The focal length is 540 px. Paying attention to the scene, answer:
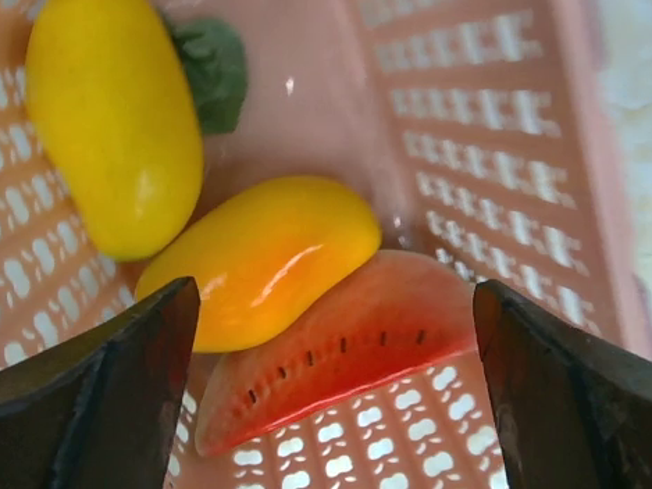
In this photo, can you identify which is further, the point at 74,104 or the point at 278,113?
the point at 278,113

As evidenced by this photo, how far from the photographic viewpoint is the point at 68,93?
21.2 centimetres

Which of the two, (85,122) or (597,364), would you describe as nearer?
(597,364)

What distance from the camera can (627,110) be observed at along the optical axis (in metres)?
0.309

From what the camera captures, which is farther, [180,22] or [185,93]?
[180,22]

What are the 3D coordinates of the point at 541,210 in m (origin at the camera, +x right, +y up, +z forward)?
(0.069, 0.011, 0.173)

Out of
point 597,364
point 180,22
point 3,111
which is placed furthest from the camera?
point 180,22

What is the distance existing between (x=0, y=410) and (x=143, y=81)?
0.586 ft

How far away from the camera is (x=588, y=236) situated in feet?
0.501

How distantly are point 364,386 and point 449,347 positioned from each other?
0.040 metres

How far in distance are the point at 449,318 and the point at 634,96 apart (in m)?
0.184

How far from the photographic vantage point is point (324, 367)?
24.8cm

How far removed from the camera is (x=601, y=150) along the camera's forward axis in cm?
14.0

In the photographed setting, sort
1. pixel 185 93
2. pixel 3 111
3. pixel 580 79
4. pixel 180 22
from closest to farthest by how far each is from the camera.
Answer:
1. pixel 580 79
2. pixel 3 111
3. pixel 185 93
4. pixel 180 22

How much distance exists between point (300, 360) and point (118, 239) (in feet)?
0.323

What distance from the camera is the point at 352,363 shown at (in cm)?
24.5

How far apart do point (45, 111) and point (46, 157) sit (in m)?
0.020

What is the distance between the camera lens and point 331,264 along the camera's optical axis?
0.256 m

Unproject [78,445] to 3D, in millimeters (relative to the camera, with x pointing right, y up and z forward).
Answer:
(-38, -31, 84)

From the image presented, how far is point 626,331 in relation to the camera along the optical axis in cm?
15.2

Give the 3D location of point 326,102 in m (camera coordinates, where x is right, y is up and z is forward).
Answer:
(0.000, 0.075, 0.282)

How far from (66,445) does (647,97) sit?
13.38 inches

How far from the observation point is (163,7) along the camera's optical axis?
25.5cm
